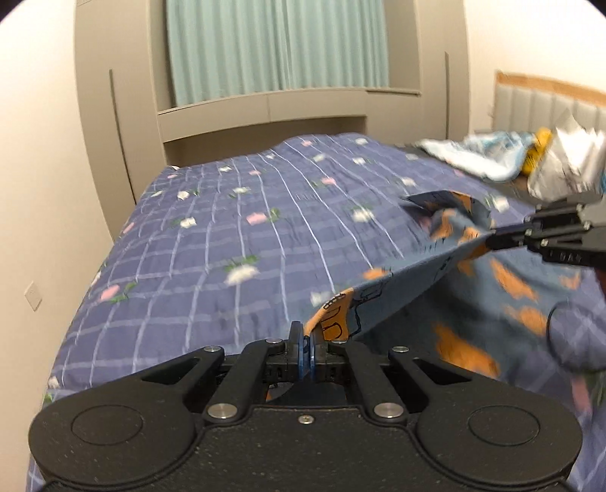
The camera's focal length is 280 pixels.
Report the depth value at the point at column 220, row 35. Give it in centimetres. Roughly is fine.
Around 154 cm.
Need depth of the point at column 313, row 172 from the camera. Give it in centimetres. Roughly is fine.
Around 88 cm.
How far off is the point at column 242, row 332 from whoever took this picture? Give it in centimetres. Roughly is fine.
Around 32 cm.
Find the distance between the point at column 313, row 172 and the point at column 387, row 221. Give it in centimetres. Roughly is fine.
Around 42 cm.
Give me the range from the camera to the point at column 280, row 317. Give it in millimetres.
Around 341 mm.
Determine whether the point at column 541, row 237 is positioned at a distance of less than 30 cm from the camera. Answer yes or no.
Yes.
